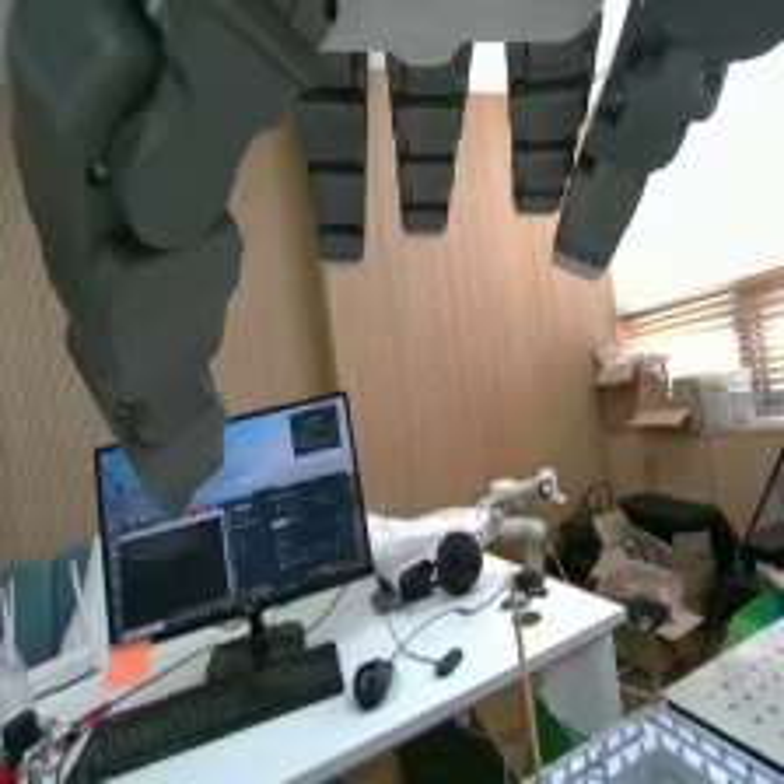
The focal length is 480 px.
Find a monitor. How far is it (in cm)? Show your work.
Position in the image: (281, 519)
Endpoints: (107, 549), (359, 490)
Span in pixels = sqrt((359 - 107)^2 + (549 - 490)^2) = 259 px
Real span: about 52.6 cm
Distance = focal length * real span / span in pixels = 480 * 52.6 / 259 = 97.5 cm
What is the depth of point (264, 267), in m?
2.760
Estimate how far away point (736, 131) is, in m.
2.735
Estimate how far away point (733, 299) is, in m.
2.762
